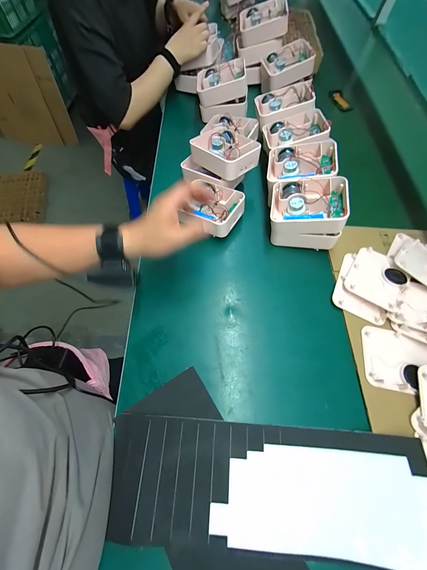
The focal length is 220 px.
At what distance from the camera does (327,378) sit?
36.1 cm

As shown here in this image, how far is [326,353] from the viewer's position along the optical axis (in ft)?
1.246

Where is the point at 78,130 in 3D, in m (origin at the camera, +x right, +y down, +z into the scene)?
(-0.877, -1.003, 1.457)

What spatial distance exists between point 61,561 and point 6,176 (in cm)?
181.9

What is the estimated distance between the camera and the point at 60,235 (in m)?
0.309

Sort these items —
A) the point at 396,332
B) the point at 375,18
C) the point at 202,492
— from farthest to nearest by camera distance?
1. the point at 375,18
2. the point at 396,332
3. the point at 202,492

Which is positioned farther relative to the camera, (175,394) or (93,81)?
(93,81)

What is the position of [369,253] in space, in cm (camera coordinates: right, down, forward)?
(31.4, -6.4, 45.0)

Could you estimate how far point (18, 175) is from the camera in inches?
53.99

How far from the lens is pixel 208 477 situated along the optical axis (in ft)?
1.025

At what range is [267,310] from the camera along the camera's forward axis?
41.7 centimetres

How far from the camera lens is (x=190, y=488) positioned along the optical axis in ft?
1.005

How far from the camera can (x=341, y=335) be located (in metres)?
0.392

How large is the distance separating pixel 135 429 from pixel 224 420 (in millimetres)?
133

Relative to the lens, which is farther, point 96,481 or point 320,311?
point 320,311

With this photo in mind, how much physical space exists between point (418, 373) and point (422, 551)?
0.703 ft

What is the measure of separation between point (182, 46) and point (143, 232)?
24.96 inches

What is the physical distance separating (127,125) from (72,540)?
2.652 feet

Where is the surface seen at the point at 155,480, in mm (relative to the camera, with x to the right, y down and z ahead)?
(-80, 267, 307)

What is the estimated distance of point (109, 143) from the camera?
829mm

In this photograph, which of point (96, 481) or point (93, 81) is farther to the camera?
point (93, 81)

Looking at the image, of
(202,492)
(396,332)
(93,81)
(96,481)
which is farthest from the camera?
(93,81)

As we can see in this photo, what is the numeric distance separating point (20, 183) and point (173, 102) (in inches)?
49.70
